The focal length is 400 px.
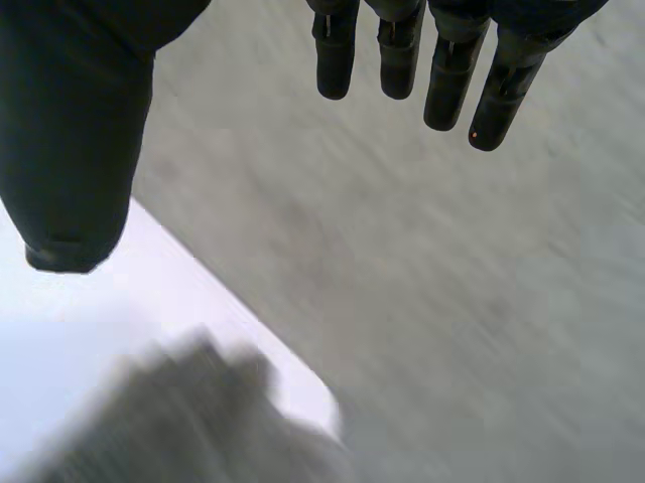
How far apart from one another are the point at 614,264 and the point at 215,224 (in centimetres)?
56.5

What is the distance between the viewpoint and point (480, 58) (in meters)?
0.506

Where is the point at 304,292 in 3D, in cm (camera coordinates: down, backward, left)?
(8.3, -60.8, 2.2)

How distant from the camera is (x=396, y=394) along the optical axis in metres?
0.619

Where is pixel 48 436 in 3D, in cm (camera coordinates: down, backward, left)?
(14.3, -28.3, 19.4)

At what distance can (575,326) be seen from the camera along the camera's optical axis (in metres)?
0.554

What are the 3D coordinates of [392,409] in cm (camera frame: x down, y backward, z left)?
(27.0, -62.5, -11.6)

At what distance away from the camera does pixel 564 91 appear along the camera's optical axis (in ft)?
1.636

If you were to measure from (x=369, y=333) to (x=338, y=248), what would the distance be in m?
0.141

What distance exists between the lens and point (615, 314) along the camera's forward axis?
54.2cm

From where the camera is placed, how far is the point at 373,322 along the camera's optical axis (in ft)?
1.969

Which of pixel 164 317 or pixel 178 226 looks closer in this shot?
pixel 164 317

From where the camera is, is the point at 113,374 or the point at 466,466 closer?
the point at 113,374

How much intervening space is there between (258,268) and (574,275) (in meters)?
0.450

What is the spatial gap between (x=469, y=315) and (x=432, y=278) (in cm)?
7.7

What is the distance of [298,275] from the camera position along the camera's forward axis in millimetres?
604

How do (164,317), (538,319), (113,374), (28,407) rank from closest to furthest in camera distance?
(28,407) < (113,374) < (164,317) < (538,319)

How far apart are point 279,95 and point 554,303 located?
48.3 cm

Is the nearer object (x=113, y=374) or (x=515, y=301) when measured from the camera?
(x=113, y=374)

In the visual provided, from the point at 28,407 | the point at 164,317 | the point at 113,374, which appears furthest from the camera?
the point at 164,317

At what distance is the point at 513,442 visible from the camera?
603 millimetres

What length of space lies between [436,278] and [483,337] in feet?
0.370

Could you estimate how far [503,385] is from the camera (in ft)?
1.929
